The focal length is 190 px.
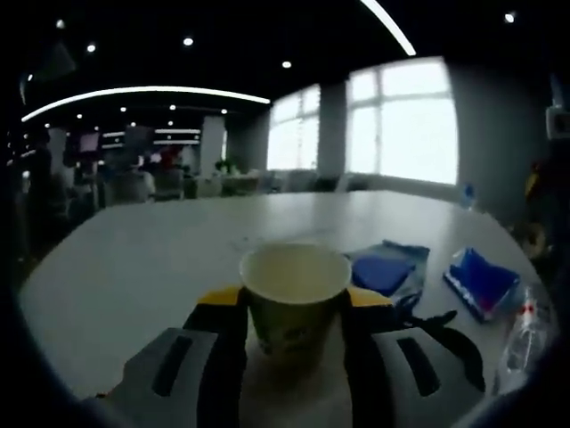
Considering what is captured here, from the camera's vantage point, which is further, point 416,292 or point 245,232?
point 245,232

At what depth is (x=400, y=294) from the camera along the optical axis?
0.597ft

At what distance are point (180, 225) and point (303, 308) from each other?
0.446 meters

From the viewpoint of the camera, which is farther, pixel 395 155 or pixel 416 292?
pixel 395 155

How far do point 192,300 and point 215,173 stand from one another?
3.273m

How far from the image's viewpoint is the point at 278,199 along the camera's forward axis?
91.2cm

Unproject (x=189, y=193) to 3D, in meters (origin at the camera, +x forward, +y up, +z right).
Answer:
(2.684, 0.257, -1.645)

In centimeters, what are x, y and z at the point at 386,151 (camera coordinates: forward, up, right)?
(234.4, 81.7, 132.6)

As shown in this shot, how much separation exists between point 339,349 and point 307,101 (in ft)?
13.414

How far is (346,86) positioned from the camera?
266.9 centimetres

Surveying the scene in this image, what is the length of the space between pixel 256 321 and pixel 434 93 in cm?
283.3

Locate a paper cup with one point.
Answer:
[294, 294]

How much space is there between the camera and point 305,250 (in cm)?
13.4

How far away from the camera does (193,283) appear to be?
7.80 inches

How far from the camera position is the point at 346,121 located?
2.782 meters

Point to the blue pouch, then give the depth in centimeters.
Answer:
[385,270], 23.1 centimeters

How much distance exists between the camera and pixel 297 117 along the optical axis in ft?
12.298

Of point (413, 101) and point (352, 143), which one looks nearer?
point (413, 101)

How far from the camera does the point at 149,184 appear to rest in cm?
179.5
